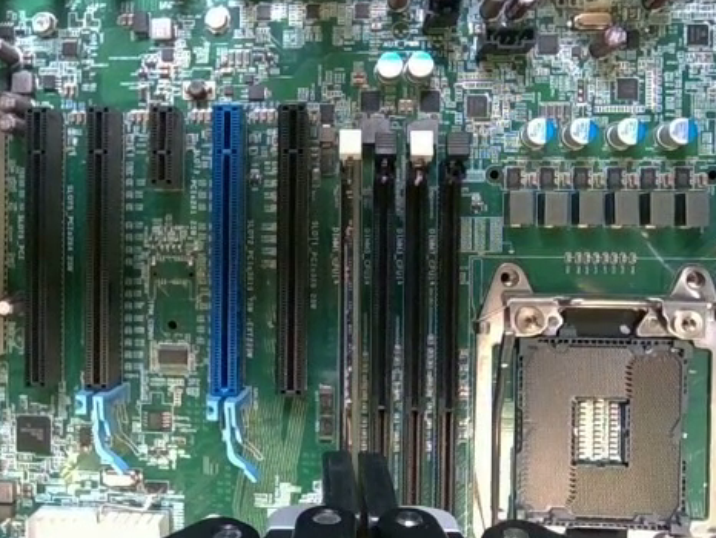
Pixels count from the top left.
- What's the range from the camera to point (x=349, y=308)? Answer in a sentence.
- The distance between the lens and point (x=349, y=308) is 19.1 cm.
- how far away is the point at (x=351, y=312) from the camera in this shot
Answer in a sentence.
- The depth at the point at (x=351, y=312) is 19.1 cm.
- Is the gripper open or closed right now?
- The gripper is closed or very nearly closed, with its fingers close together.
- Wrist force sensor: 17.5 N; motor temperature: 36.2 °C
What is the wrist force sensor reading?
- 17.5 N
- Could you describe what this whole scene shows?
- A green computer motherboard fills the view, seen from above. Long expansion slots, one of them bright blue, run down the left side, with narrow memory slots near the middle and a metal-framed processor socket at the lower right. Black gripper fingers reach in from the bottom edge.
